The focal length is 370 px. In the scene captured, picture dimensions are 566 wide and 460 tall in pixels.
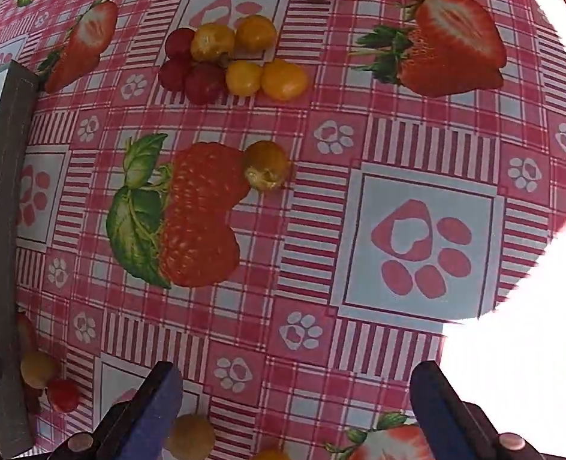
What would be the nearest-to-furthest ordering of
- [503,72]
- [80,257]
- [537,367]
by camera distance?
[537,367]
[503,72]
[80,257]

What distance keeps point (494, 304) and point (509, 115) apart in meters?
0.098

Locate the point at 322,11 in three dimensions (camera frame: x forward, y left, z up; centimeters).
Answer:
(19.1, -2.2, 13.1)

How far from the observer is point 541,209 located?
150 mm

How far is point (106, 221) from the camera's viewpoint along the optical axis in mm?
199

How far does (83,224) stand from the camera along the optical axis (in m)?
0.203

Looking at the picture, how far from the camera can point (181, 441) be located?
0.500 ft

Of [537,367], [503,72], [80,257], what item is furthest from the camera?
[80,257]

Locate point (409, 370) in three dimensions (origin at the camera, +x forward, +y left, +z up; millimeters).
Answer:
(153, -58, -64)

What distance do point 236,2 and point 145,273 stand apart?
0.177 m

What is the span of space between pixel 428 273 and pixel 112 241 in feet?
0.555

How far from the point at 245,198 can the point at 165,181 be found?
0.156ft

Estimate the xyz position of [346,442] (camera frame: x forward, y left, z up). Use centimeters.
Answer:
(15.5, -3.0, -10.2)

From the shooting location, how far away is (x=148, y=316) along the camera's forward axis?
0.606 feet

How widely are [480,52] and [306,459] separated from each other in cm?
23.7

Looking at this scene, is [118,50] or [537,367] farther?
[118,50]

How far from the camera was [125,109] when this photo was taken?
208 mm

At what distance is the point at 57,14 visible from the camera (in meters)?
0.250

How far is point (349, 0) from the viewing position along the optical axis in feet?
0.618

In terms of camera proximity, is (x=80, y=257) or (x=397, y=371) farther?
(x=80, y=257)

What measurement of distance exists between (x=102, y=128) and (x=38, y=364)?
153mm

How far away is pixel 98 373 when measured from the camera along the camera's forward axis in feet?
0.615

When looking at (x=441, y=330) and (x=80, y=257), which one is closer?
(x=441, y=330)
